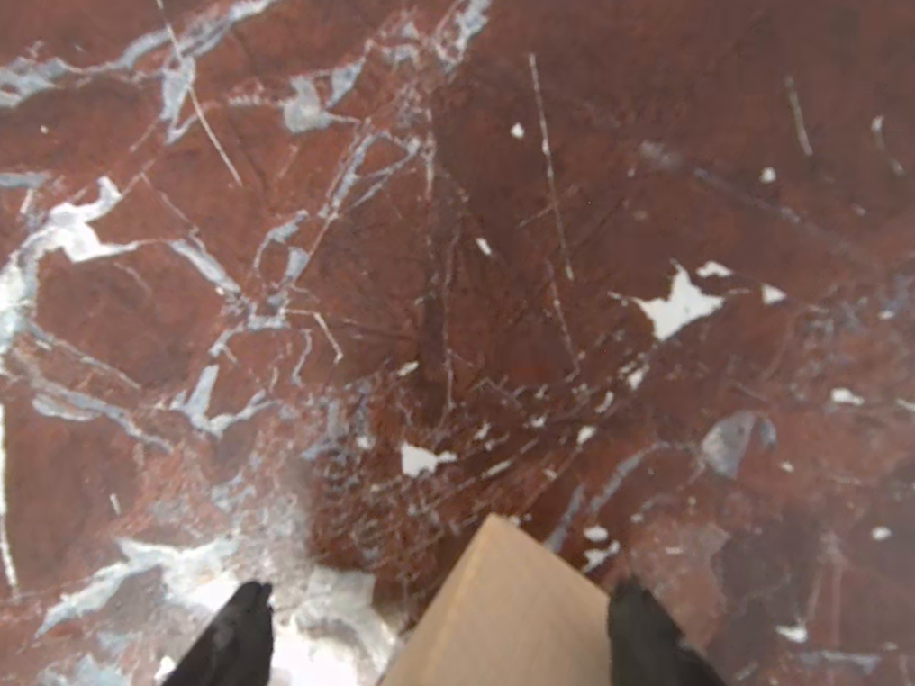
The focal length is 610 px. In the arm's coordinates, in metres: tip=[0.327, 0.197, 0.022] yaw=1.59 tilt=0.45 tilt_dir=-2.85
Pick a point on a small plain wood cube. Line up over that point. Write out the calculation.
Small plain wood cube: pixel (500, 674)
Spot straight below the gripper: (426, 612)
Error right in the picture ≈ 0.012 m
Error up in the picture ≈ -0.006 m
Picture right, in the arm's axes = (cos(yaw), sin(yaw)) = (cos(1.59), sin(1.59)) = (-0.019, 1.000)
Picture up, in the arm's axes = (-sin(yaw), cos(yaw)) = (-1.000, -0.019)
Move = error right × picture right + error up × picture up = 0.012 × (-0.019, 1.000) + (-0.006) × (-1.000, -0.019) = (0.006, 0.012) m
Goal = tip + move = (0.327, 0.197) + (0.006, 0.012) = (0.333, 0.209) m
Length of the move = √(0.006² + 0.012²) = 0.013 m
Lined up to begin with (within 0.02 m)? 0.013 < 0.02, so yes
